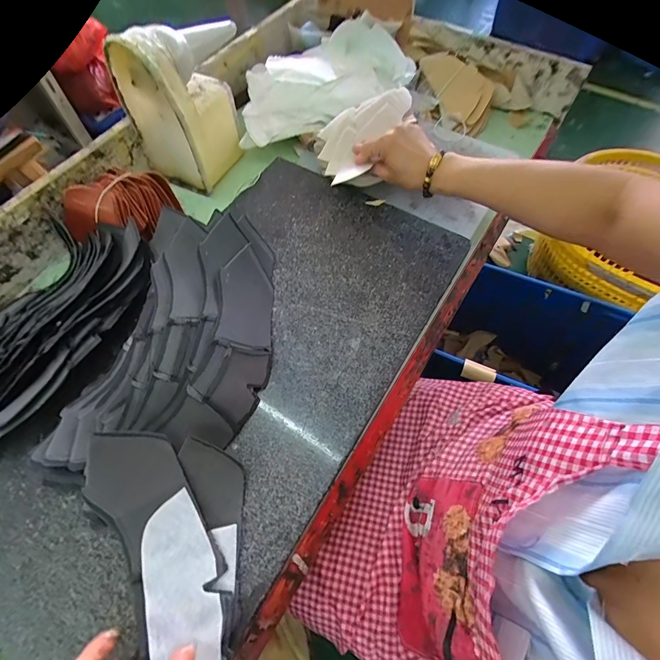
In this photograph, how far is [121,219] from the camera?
0.50 m

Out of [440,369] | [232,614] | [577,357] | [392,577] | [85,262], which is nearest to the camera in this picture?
[232,614]

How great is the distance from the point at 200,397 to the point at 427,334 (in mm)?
285

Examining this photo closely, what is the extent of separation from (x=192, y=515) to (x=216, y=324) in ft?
0.61

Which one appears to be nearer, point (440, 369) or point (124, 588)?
point (124, 588)

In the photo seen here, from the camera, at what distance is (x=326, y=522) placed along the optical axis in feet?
1.31

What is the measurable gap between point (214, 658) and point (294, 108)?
0.71 metres

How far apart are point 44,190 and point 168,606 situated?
1.724ft

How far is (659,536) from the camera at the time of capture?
0.559 feet

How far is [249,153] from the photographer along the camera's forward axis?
63.4 cm

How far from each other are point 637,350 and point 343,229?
36.2 cm

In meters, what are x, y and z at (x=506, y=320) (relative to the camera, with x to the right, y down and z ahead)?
(0.463, -0.026, 0.968)

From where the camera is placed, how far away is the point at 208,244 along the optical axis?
16.79 inches

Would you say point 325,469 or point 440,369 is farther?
point 440,369

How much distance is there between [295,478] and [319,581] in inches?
6.74

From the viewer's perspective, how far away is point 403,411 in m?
0.54

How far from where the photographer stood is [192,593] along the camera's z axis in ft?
1.06

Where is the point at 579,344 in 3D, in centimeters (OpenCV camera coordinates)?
(62.9, 3.6, 92.8)

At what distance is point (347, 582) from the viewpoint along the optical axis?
44.0cm

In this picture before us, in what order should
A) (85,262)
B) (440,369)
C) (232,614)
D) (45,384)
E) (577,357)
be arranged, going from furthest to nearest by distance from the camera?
(577,357) > (440,369) > (85,262) > (45,384) > (232,614)

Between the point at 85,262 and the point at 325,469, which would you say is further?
the point at 85,262

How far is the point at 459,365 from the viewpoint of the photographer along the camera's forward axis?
0.74m

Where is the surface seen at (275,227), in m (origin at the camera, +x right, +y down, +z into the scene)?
(-0.078, -0.147, 0.527)
